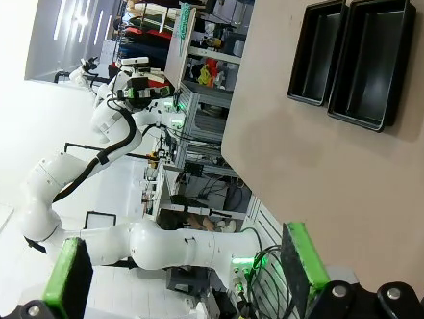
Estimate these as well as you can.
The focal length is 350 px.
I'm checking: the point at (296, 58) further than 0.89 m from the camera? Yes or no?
no
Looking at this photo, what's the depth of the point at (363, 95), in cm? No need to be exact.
49
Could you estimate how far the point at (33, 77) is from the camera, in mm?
3948
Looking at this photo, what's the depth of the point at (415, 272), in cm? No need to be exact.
34
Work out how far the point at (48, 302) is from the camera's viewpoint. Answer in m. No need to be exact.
0.10
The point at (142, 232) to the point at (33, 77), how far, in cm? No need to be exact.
385
